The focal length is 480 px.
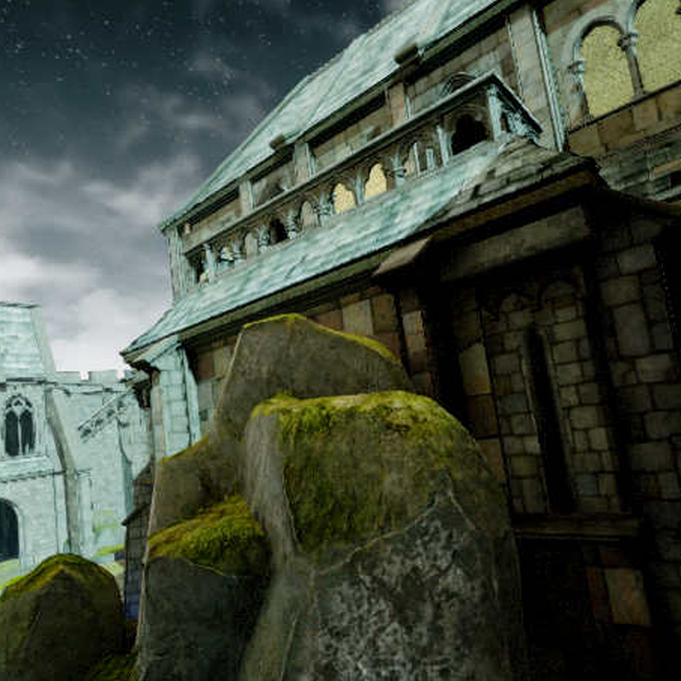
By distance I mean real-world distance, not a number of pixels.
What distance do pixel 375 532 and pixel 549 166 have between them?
4987 millimetres

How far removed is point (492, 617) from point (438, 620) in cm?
38

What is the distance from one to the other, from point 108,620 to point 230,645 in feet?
12.3

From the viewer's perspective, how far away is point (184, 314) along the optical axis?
12229 mm

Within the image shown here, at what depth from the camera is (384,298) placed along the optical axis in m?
7.85

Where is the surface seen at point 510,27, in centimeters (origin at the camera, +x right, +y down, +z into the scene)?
(352, -641, 981)

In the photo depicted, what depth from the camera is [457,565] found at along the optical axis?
317 centimetres

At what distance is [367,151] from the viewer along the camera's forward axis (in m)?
9.36

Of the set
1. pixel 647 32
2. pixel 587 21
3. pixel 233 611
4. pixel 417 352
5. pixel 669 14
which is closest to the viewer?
pixel 233 611

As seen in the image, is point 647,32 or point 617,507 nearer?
point 617,507

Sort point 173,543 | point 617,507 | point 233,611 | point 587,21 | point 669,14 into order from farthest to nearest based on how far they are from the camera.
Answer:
point 669,14, point 587,21, point 617,507, point 173,543, point 233,611

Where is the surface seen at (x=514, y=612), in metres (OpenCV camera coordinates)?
(1.24, 1.93, 3.22)

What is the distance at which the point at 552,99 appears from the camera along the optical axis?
9.23 meters

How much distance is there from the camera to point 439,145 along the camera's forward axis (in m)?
8.29

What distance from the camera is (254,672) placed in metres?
3.61

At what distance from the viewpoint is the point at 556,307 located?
600cm

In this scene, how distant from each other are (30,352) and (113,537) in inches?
585

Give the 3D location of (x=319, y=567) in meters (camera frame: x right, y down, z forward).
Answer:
(-0.14, 1.59, 3.34)

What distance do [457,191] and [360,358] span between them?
125 inches

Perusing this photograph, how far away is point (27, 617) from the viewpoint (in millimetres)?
6125

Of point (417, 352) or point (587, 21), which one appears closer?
point (417, 352)

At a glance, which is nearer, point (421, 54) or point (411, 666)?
point (411, 666)

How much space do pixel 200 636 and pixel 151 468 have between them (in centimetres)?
1447
